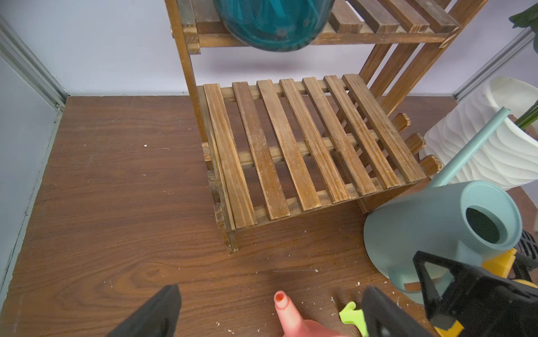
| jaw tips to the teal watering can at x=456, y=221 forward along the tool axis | 12.4 centimetres. |
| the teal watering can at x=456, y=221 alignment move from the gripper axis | Right by 23.6 centimetres, then down by 6.7 centimetres. |
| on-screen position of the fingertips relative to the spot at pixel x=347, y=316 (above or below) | Above. |
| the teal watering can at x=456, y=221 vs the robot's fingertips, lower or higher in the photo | Higher. |
